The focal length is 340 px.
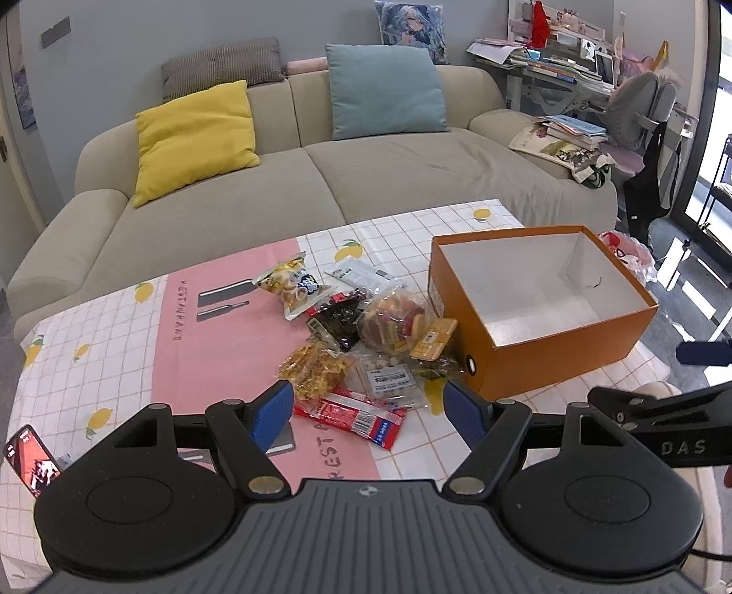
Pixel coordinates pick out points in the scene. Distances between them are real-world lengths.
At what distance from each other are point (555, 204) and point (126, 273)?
4.013 feet

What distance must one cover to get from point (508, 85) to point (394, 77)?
0.721 metres

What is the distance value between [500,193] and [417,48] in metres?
0.829

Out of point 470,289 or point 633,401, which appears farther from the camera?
point 470,289

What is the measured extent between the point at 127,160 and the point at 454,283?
4.382 feet

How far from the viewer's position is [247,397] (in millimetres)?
439

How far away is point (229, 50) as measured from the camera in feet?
3.318

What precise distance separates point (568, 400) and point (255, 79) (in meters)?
1.427

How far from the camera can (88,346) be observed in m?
0.511

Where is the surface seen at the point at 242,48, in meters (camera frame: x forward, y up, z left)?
(1.025, 1.049, 0.508)

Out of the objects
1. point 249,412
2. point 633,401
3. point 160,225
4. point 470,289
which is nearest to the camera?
point 249,412

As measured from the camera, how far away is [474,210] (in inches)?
30.35

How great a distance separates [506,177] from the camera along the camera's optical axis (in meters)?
0.902

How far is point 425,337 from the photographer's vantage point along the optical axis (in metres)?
0.434

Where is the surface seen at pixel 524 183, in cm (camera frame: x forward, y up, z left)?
(90.4, 36.7, -47.1)

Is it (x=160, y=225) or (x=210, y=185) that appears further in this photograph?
(x=210, y=185)

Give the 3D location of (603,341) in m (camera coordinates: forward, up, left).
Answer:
(0.377, -0.048, -0.316)

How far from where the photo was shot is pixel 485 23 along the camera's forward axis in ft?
4.040

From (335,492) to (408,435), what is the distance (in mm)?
358

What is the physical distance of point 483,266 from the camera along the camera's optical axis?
536mm

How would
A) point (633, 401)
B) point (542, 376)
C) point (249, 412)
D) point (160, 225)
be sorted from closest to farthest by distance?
point (249, 412) → point (633, 401) → point (542, 376) → point (160, 225)

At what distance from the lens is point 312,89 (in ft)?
3.799
